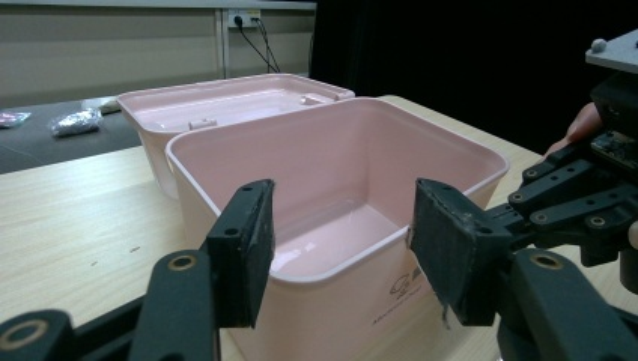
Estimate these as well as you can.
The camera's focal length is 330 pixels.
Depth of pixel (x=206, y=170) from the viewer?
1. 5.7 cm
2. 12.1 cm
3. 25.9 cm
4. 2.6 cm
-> 3
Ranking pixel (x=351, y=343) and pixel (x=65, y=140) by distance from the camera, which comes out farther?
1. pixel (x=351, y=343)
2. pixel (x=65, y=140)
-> 2
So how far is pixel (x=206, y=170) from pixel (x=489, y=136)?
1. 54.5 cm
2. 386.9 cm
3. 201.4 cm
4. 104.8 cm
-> 1
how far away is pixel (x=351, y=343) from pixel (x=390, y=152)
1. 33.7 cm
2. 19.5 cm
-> 2
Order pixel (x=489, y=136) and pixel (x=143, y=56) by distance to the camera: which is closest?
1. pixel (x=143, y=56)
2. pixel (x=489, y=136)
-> 2
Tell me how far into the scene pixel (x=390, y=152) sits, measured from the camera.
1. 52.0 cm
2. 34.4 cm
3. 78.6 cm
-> 2
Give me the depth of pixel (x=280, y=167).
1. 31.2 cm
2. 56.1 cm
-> 1
